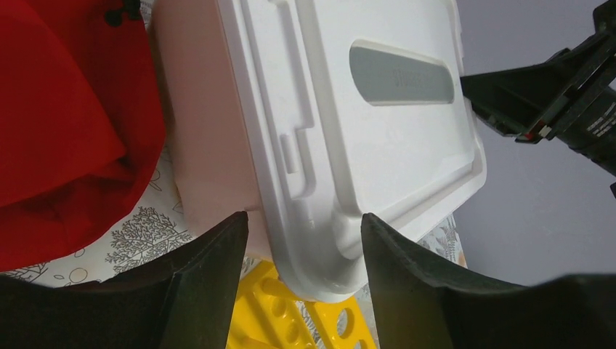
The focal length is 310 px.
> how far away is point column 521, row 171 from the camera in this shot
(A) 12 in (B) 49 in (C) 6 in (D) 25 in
D
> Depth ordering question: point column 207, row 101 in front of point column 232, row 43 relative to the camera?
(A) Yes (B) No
B
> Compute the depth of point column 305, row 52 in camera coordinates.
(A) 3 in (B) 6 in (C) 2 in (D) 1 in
B
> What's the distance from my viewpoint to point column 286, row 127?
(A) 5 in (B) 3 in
A
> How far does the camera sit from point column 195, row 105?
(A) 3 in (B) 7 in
B
